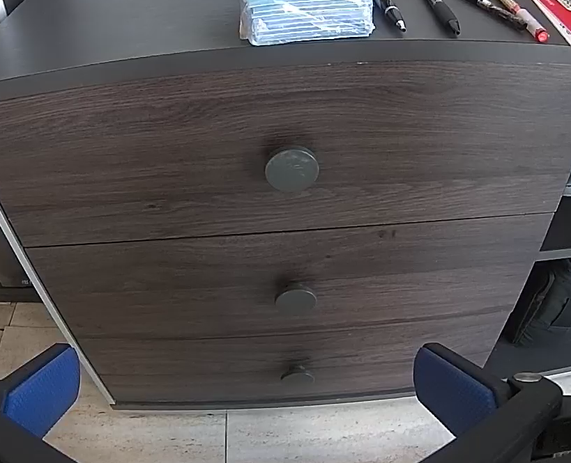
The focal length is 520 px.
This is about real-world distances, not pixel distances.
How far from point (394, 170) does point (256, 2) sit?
212 mm

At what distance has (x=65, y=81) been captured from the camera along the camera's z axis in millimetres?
416

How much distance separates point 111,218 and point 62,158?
0.289 ft

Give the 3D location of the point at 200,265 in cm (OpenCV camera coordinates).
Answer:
(-9.6, 3.9, 58.6)

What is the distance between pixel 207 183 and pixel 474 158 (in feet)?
0.878

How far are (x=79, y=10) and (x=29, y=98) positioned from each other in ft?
0.463

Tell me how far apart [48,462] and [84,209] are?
0.490 m

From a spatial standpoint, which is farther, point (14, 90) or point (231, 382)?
point (231, 382)

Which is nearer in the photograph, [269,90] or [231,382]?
[269,90]

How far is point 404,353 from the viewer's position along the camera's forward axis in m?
0.744

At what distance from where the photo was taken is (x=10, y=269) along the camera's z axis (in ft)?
3.393

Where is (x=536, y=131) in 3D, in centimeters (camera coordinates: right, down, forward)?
(25.3, -9.9, 47.2)

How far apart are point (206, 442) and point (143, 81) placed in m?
0.669

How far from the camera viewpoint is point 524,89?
1.440 feet

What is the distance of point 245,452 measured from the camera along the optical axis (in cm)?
85.0

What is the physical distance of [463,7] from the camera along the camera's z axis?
44.8 centimetres

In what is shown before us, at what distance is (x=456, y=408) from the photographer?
0.363ft

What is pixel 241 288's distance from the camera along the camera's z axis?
2.035ft

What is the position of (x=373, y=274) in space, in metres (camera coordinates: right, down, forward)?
(0.105, 0.051, 0.612)

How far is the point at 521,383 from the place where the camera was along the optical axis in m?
0.094
